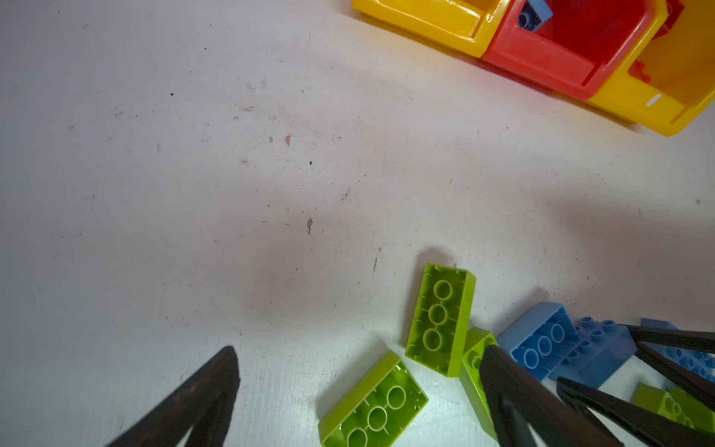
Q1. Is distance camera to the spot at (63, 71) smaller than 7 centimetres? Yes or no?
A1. no

